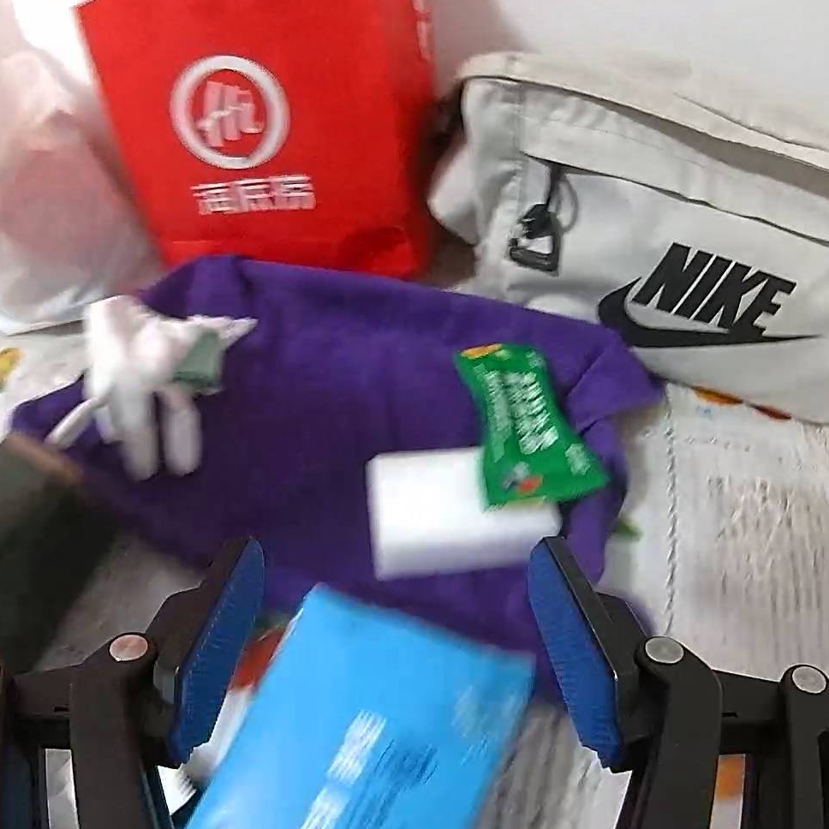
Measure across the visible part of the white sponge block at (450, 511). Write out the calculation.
True span: about 7.9 cm
Edge pixels: (370, 518), (548, 504)
Span in the image = sqrt((548 - 370)^2 + (518 - 504)^2) = 179 px
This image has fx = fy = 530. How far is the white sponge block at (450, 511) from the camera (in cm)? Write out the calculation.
Distance from the camera = focal length * true span / span in the image = 530 * 7.9 / 179 = 23.4 cm
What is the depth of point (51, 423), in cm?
29.1
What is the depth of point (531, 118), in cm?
25.7
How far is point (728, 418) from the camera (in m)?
0.289
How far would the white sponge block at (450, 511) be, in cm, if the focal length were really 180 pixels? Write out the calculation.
Distance from the camera = focal length * true span / span in the image = 180 * 7.9 / 179 = 7.9 cm
